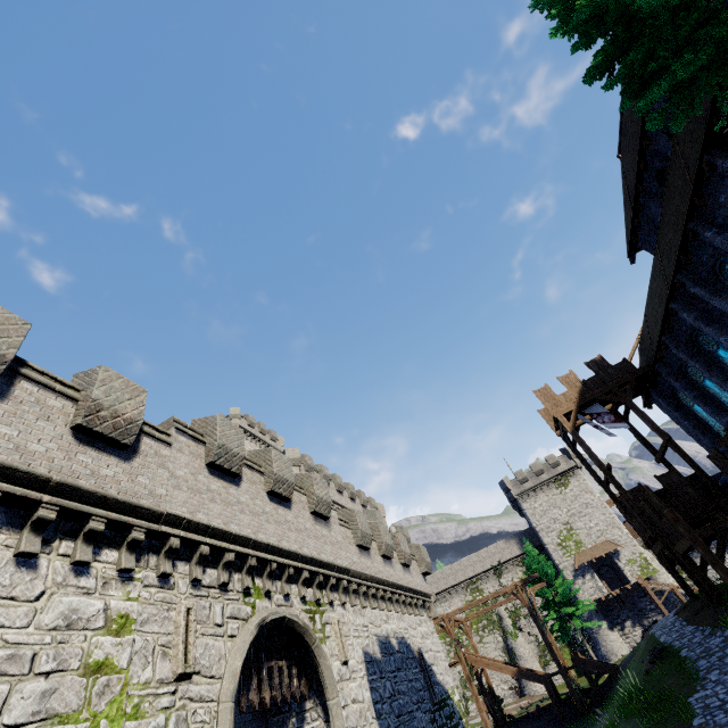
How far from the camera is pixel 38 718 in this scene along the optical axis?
579cm

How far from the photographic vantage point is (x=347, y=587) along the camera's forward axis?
16312 millimetres

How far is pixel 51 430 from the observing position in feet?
25.7

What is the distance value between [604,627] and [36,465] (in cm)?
5624

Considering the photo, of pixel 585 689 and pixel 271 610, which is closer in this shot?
pixel 271 610

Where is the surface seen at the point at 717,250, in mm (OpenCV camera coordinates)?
(14759, -4730, 15211)

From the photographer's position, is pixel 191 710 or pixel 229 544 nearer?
pixel 191 710

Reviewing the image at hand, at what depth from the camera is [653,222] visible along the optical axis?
21.6 meters

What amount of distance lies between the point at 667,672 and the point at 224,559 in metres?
16.8

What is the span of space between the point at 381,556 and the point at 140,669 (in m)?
14.9

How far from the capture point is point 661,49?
319 inches

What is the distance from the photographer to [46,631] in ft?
21.1

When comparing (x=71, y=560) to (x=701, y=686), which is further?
(x=701, y=686)

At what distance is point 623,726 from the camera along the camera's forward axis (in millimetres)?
13094

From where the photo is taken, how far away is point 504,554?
173 feet

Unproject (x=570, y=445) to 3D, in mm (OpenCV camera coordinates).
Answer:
(14428, 5684, 25438)

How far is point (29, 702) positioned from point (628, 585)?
178 feet

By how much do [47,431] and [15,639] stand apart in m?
3.69

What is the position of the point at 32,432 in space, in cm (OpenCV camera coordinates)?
(-679, 141, 746)

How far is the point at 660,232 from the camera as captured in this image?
19281 mm

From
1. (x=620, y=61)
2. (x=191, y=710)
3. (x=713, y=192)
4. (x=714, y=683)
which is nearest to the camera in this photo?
(x=191, y=710)

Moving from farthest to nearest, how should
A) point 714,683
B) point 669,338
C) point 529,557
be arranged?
point 529,557 → point 669,338 → point 714,683

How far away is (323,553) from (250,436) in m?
38.8
